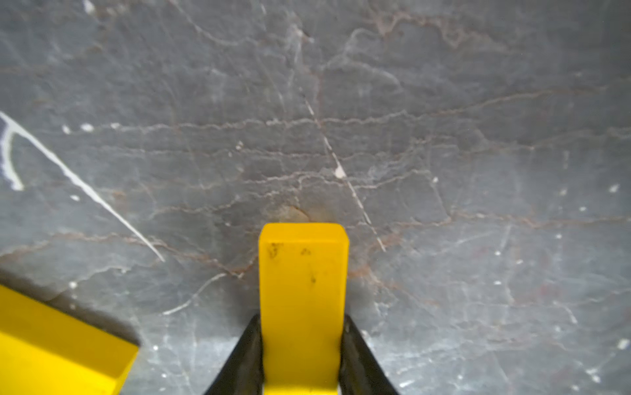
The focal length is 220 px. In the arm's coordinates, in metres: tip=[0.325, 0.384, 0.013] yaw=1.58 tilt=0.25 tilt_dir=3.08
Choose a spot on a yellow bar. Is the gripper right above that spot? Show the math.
Yellow bar: pixel (303, 251)
Going straight down, the gripper lands at: (308, 323)
Offset right in the image ≈ -0.002 m
Offset up in the image ≈ 0.040 m
Image right, in the arm's axes = (cos(yaw), sin(yaw)) = (cos(1.58), sin(1.58)) = (-0.009, 1.000)
Image up, in the arm's axes = (-sin(yaw), cos(yaw)) = (-1.000, -0.009)
Move = offset right · image right + offset up · image up = -0.002 · (-0.009, 1.000) + 0.040 · (-1.000, -0.009) = (-0.040, -0.002) m
Goal = tip + move = (0.325, 0.384) + (-0.040, -0.002) = (0.285, 0.382) m
Length of the move = √((-0.040)² + (-0.002)²) = 0.040 m
Lined up (within 0.02 m)? 0.040 ≥ 0.02, so no
